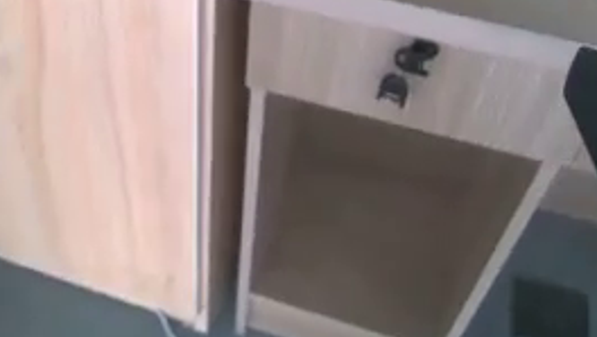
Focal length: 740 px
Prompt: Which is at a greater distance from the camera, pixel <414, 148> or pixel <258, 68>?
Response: pixel <414, 148>

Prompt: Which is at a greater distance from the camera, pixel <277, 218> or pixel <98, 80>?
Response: pixel <277, 218>

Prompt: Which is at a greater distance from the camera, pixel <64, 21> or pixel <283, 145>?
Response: pixel <283, 145>

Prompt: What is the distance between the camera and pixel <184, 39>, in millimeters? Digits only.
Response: 621

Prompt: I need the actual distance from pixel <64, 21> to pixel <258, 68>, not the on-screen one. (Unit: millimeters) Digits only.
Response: 181

